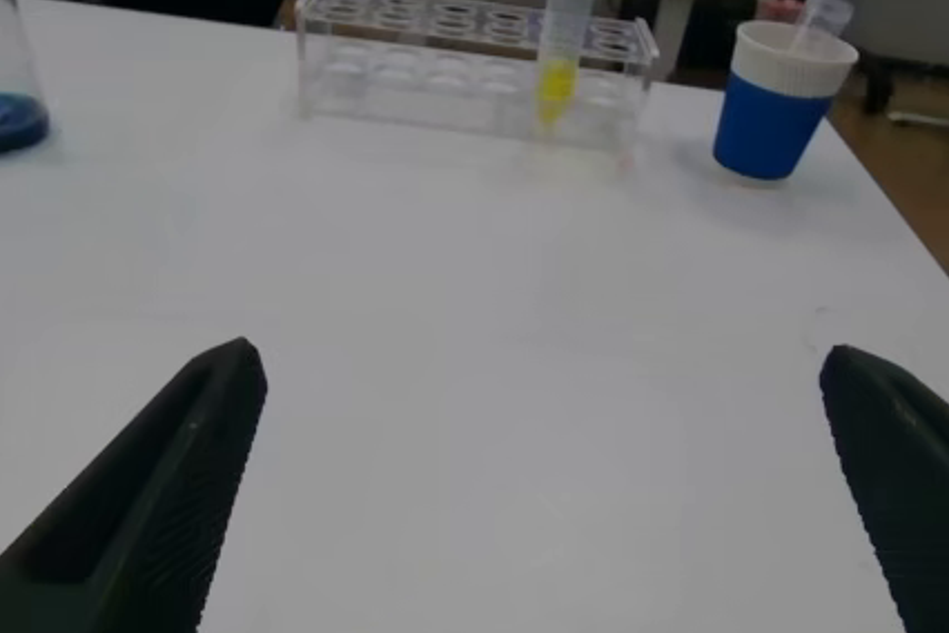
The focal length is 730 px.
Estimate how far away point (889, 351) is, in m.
0.387
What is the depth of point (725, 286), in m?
0.414
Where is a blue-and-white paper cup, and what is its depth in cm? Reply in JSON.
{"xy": [794, 63], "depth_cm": 44.0}
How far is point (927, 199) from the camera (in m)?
2.256
